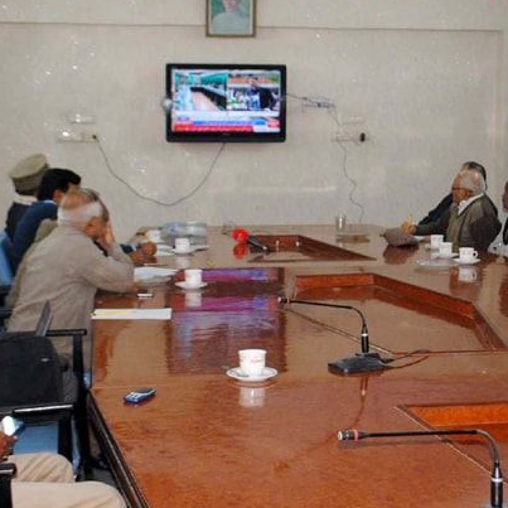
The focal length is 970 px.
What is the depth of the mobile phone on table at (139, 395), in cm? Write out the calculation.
Endpoints: (123, 401), (156, 391)
Real size ≈ 8.1 cm
Size in the image = √((156 - 123)² + (401 - 391)²) = 34 px
Depth = focal length · real size / size in the image = 970 · 8.1 / 34 = 231.1 cm
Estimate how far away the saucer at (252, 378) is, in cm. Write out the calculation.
Endpoints: (225, 374), (277, 374)
Real size ≈ 13.1 cm
Size in the image = 277 - 225 = 52 px
Depth = focal length · real size / size in the image = 970 · 13.1 / 52 = 244.4 cm
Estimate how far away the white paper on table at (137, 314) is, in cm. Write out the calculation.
Endpoints: (91, 315), (172, 314)
Real size ≈ 28.0 cm
Size in the image = √((172 - 91)² + (315 - 314)²) = 81 px
Depth = focal length · real size / size in the image = 970 · 28.0 / 81 = 335.3 cm
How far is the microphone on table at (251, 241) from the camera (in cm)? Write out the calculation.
Endpoints: (232, 236), (269, 246)
Real size ≈ 22.5 cm
Size in the image = √((269 - 232)² + (246 - 236)²) = 38 px
Depth = focal length · real size / size in the image = 970 · 22.5 / 38 = 574.3 cm
